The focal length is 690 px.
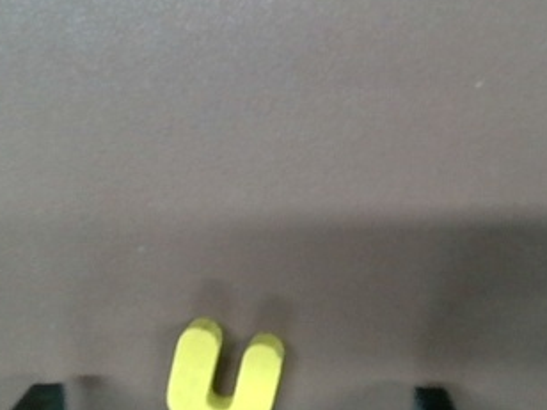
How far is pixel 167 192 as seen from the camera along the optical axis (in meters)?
0.156

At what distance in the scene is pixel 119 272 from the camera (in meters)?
0.159

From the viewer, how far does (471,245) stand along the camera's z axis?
151 millimetres

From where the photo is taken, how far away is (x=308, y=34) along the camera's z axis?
14.7 centimetres

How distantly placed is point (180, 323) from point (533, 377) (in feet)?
0.264

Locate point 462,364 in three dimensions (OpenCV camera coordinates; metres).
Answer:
(0.042, 0.036, 0.155)

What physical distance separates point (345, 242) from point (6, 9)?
9.2 cm

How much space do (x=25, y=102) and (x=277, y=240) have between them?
0.065m

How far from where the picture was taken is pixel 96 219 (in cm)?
15.8

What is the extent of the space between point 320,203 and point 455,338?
1.68 inches

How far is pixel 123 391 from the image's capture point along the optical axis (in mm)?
164

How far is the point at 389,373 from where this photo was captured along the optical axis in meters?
0.157

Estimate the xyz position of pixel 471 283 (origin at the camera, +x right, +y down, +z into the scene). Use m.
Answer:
(0.044, 0.017, 0.152)

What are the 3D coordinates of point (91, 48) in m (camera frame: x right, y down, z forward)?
(-0.041, -0.035, 0.152)

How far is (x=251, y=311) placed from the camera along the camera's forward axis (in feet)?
0.519

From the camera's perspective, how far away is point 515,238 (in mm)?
150

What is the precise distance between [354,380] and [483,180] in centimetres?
5.4

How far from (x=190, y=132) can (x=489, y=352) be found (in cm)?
8.3

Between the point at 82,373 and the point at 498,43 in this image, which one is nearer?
the point at 498,43
